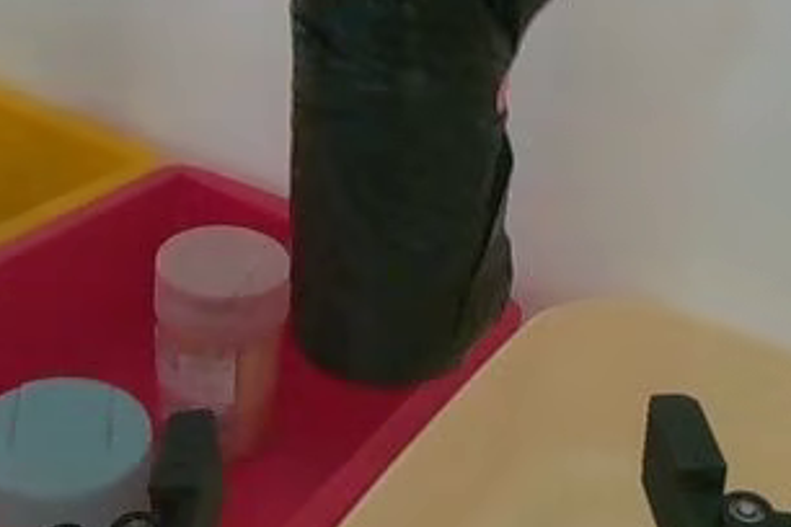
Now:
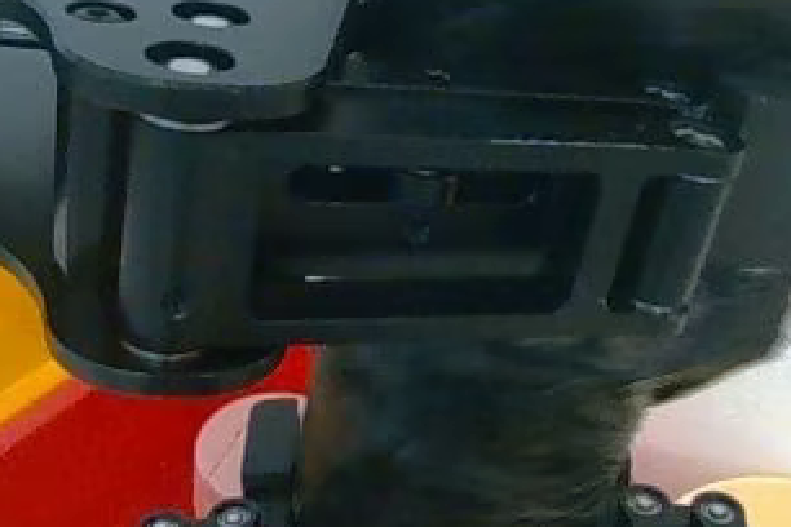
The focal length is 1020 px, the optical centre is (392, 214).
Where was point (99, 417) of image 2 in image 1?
[68, 253]
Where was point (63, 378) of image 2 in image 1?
[45, 220]
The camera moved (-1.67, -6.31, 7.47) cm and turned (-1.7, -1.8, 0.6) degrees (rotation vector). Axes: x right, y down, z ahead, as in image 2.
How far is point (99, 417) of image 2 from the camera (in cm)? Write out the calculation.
In image 1: (68, 253)
Lens distortion: small
Corrected for the turn = (68, 253) rotated by (1.7, 1.8, -0.6) degrees = (103, 226)
Disparity in y = 226 − 417 = -191 px
Pixels from centre = 226 − 214 = 12 px
Depth = (focal length × move down − pixels from centre × move ahead) / disparity = (1020 × (-6.31) − 12 × 7.47) / (-191) = (-6436.2 − 89.64) / (-191) = -6525.84 / (-191) = 34.2 cm
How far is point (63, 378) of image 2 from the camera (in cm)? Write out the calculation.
In image 1: (45, 220)
Lens distortion: small
Corrected for the turn = (45, 220) rotated by (1.7, 1.8, -0.6) degrees = (80, 193)
Disparity in y = 193 − 378 = -185 px
Pixels from centre = 193 − 214 = -21 px
Depth = (focal length × move down − pixels from centre × move ahead) / disparity = (1020 × (-6.31) − (-21) × 7.47) / (-185) = (-6436.2 − (-156.87)) / (-185) = -6279.33 / (-185) = 33.9 cm
